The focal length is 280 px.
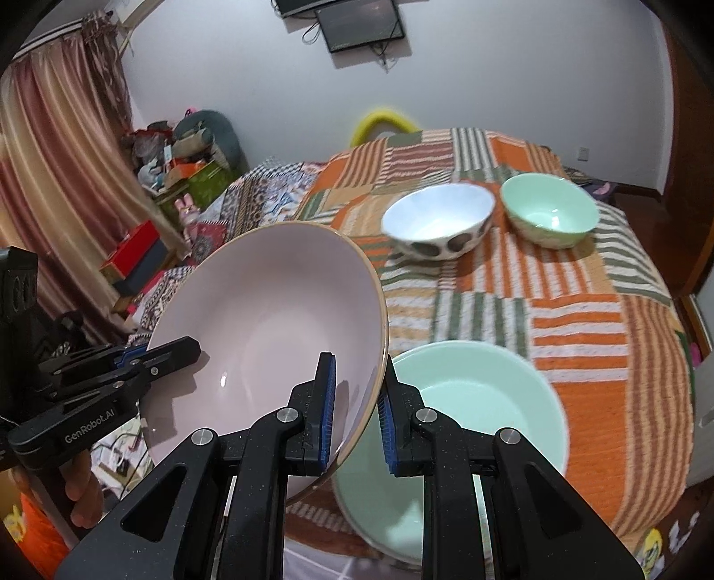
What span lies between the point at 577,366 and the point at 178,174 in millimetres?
1715

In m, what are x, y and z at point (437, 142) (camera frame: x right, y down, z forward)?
(0.249, -0.434, 0.661)

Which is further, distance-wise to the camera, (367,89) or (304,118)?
(304,118)

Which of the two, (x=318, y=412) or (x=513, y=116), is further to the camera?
(x=513, y=116)

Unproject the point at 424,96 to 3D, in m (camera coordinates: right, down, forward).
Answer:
(0.402, -1.069, 1.150)

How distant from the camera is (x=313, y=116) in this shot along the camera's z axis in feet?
4.418

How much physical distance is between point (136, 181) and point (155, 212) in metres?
0.272

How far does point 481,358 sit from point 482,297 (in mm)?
78

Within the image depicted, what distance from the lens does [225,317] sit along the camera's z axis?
17.8 cm

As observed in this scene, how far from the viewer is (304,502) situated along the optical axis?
0.628 ft

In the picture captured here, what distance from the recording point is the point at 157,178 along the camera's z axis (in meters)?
1.347

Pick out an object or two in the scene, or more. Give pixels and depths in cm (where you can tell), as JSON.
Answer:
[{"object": "large mint bowl", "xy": [491, 394], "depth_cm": 20.5}, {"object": "big bowl", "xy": [272, 321], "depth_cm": 17.6}, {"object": "patchwork blanket", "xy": [558, 312], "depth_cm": 22.5}, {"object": "white spotted bowl", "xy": [440, 228]}, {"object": "small green bowl", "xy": [549, 217], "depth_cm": 30.9}]

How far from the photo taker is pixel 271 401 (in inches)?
6.03

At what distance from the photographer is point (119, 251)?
76.7cm

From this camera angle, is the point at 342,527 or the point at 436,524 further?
the point at 342,527

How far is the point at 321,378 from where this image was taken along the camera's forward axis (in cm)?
9.7

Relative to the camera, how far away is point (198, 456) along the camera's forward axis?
0.055 m

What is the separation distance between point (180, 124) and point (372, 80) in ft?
4.205
